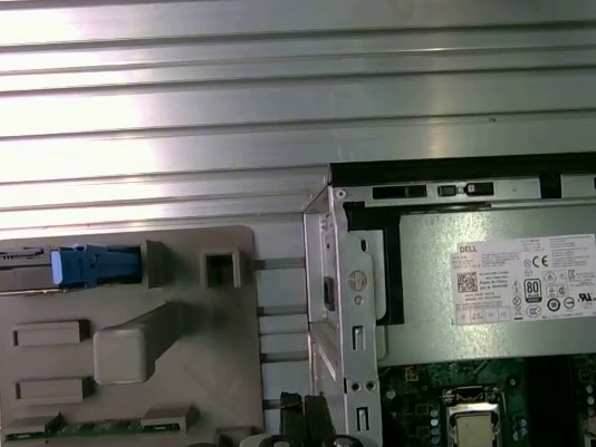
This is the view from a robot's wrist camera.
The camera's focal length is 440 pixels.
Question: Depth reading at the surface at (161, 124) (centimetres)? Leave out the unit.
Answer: 38.0

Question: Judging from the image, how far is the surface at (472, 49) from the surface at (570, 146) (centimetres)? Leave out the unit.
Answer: 12.3

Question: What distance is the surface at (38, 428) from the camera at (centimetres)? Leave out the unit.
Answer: 32.5

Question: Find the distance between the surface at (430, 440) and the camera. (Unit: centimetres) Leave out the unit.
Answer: 35.3

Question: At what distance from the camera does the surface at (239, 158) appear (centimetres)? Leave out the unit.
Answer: 38.2

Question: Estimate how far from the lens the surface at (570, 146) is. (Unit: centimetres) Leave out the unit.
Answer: 40.4

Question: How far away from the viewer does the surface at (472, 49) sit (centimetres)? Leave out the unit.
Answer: 40.5

